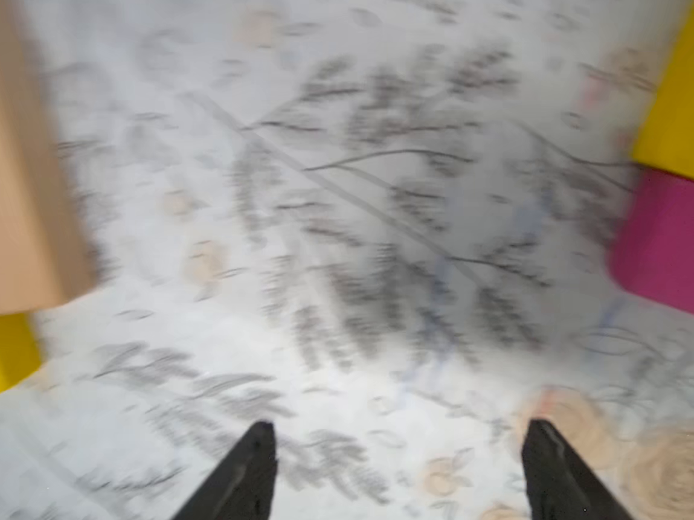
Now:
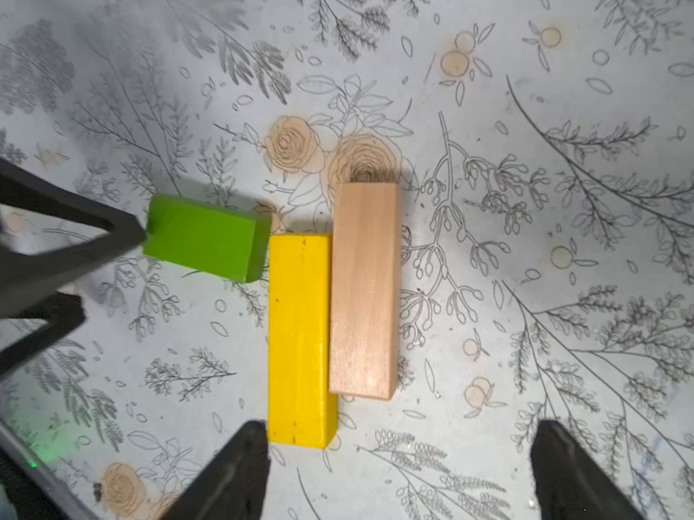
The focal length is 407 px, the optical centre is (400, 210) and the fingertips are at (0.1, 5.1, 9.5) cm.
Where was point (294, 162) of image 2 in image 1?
out of view
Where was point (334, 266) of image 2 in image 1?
out of view
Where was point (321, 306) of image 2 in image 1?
out of view
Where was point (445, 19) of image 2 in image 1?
out of view
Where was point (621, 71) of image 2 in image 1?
out of view
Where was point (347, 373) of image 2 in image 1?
out of view
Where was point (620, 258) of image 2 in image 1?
[346, 8]
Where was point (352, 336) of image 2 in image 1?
out of view
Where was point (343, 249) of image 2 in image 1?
out of view
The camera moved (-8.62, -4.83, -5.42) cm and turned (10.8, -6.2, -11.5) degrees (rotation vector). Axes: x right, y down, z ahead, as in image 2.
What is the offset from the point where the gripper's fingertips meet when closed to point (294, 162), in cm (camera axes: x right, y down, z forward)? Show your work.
In image 1: out of view, so can't triangulate
Depth by eye ≈ 20.4 cm
Right of the camera = (x - centre x) · depth / focal length = (294 - 400) · 20.4 / 407 = -5.3 cm
Down from the camera = (y - centre y) · depth / focal length = (162 - 210) · 20.4 / 407 = -2.4 cm
Offset = (right, down, depth) - fingertips = (-5.3, -2.4, 20.4) - (0.1, 5.1, 9.5) = (-5.4, -7.5, 10.9) cm
Is that point where the fingertips would close? no
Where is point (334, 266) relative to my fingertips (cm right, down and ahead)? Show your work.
In image 1: out of view, so can't triangulate
Depth by eye ≈ 18.4 cm
Right of the camera ≈ -3.0 cm
Down from the camera ≈ 2.3 cm
Offset = (right, down, depth) - fingertips = (-3.0, 2.3, 18.4) - (0.1, 5.1, 9.5) = (-3.1, -2.8, 8.9) cm
Is that point where the fingertips would close? no
